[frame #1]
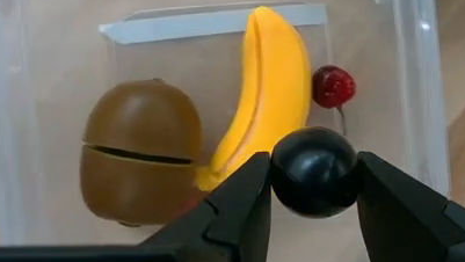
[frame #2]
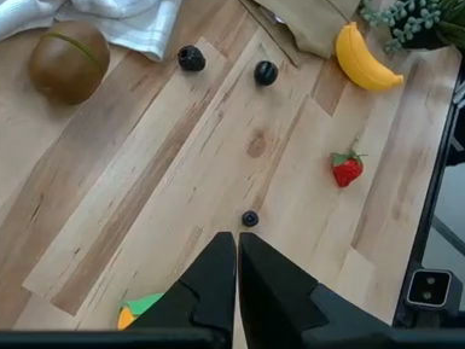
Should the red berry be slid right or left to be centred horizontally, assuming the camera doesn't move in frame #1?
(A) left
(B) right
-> (A) left
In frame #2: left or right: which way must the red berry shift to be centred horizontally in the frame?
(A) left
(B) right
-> (A) left
